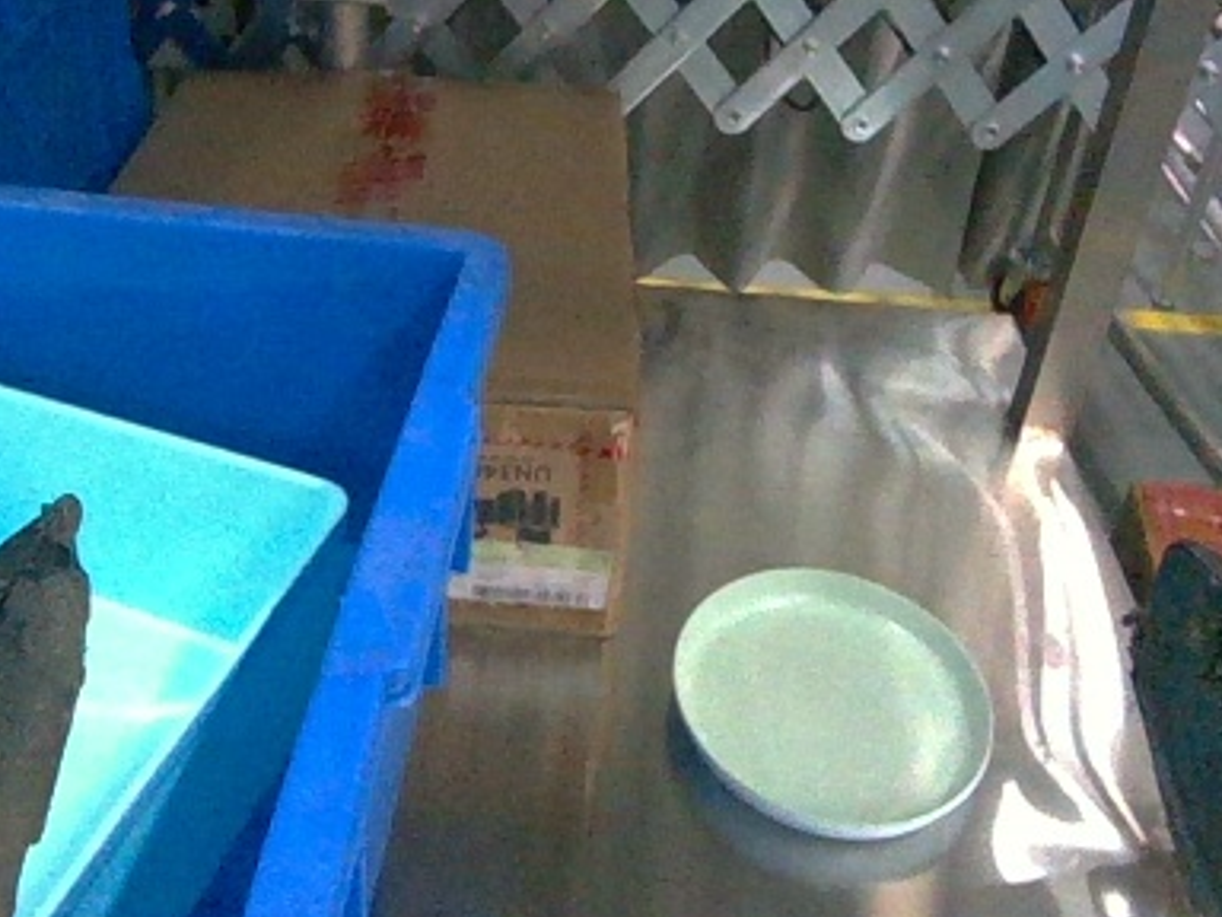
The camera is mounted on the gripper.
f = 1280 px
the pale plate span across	19 centimetres
